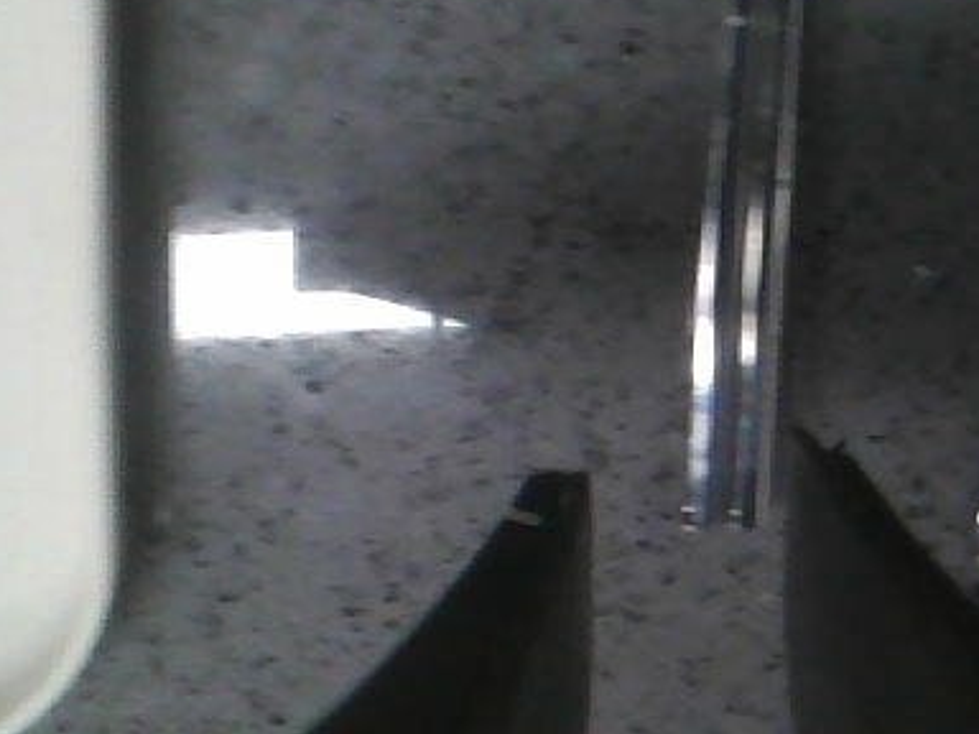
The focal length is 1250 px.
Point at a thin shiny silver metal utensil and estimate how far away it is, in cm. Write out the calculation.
Location: (735, 309)
Endpoints: (724, 79), (795, 83)
Size in pixels = sqrt((795 - 724)**2 + (83 - 79)**2) = 71 px
Physical size ~ 1.1 cm
Distance = focal length * physical size / size in pixels = 1250 * 1.1 / 71 = 19.4 cm
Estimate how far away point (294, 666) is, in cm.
20.3
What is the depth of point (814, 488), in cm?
11.3
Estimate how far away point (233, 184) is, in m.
0.189
